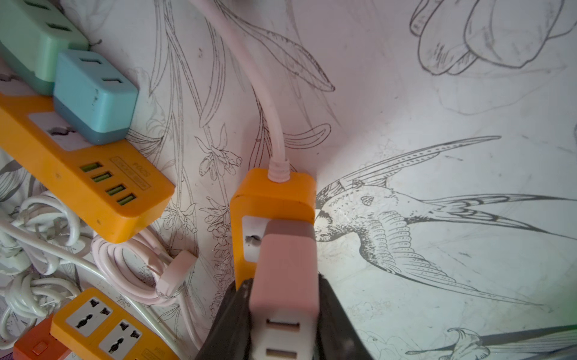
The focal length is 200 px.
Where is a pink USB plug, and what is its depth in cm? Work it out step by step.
Position in the image: (283, 303)
Opposite edges: (251, 289), (318, 289)
Size in pixels = 318 - 251 = 67 px
Actual size ≈ 2.4 cm
Depth = focal length * actual size / size in pixels = 200 * 2.4 / 67 = 7.2 cm
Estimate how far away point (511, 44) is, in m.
0.091
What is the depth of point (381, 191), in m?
0.130
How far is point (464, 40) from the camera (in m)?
0.095
